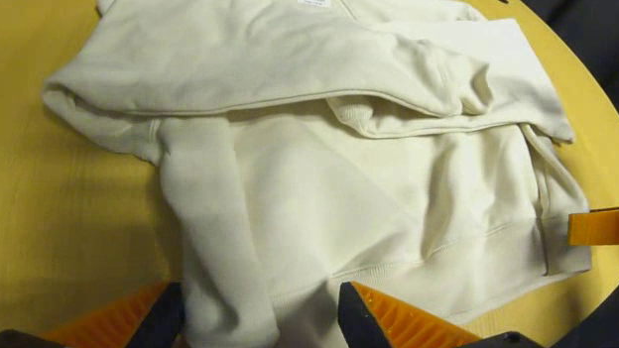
closest to cam between point column 257, row 32 and the cream garment at column 315, row 143?
=> cream garment at column 315, row 143
i need the depth for point column 33, row 67
(Unit: centimetres) Just the number.
=> 19.3
Depth of point column 292, row 162 from the viewer in centimetres? Just the number.
=> 17.6
Depth estimate for point column 303, row 335, please. (Unit: centimetres) Just the number.
=> 13.5
What's the depth of point column 167, row 313 in this frame in centimetres? Just the number.
=> 10.6
From the camera's point of view, is point column 121, row 50 or point column 441, row 304 farther away?
=> point column 121, row 50
